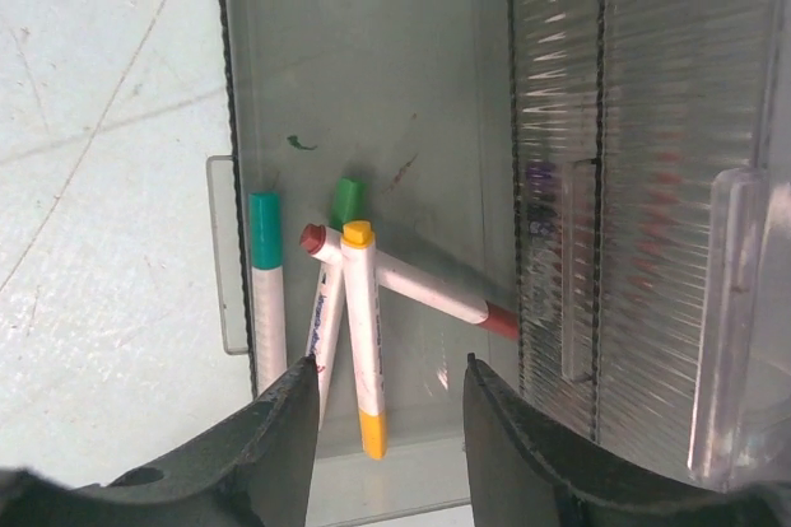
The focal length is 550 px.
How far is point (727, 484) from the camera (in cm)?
12.5
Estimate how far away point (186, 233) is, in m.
0.23
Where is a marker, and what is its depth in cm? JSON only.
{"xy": [357, 241], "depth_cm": 20.5}
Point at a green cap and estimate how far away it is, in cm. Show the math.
Position in the image: (266, 241)
Opposite edges: (264, 192), (267, 268)
Size in pixels = √((267 - 264)² + (268 - 192)²) = 76 px
Physical size ≈ 3.1 cm
Distance from the camera = focal length × physical size / size in pixels = 550 × 3.1 / 76 = 22.4 cm
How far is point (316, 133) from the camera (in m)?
0.23
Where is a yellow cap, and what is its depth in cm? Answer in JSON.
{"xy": [371, 423], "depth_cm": 25.6}
